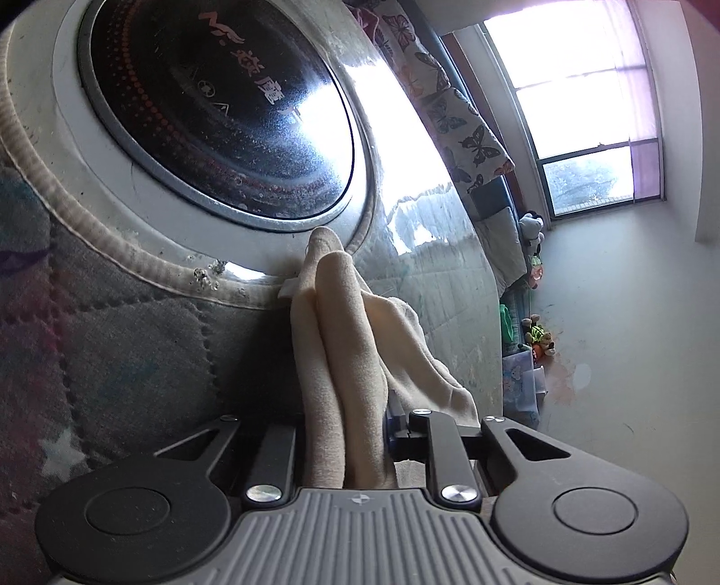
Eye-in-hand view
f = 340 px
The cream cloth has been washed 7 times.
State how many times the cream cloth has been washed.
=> 7 times
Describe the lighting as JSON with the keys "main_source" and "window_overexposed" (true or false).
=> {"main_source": "daylight from the window", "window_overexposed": true}
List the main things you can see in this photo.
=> There is a gripper, a cream cloth, a round glossy black panel, a quilted cover, fabric with butterflies on it, a window and some plush toys.
What distance separates the cream garment seen at (342, 360) from the camera, in centimeters? Answer in JSON.
=> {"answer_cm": 11.6}
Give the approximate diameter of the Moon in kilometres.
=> About 3,475 km
please estimate depth for point (267, 74)
(Unit: centimeters) Answer in JSON.
=> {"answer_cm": 17.3}
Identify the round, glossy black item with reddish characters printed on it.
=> It looks like the glass top of an electric stove or heater.
